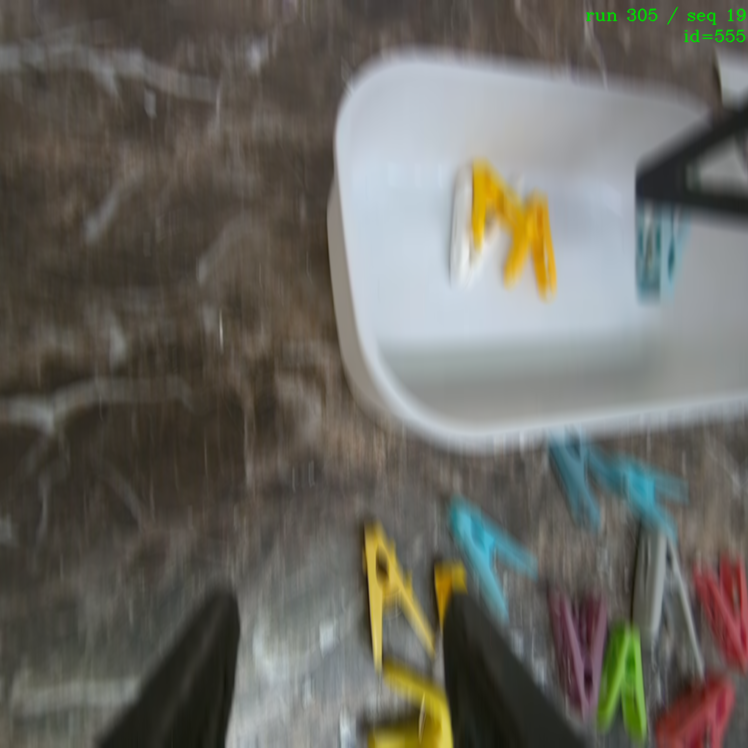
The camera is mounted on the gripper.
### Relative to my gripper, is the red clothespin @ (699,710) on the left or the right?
right

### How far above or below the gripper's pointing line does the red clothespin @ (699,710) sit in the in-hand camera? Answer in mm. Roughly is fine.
down 173

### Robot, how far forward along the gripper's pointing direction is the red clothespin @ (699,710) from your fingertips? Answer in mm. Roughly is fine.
66

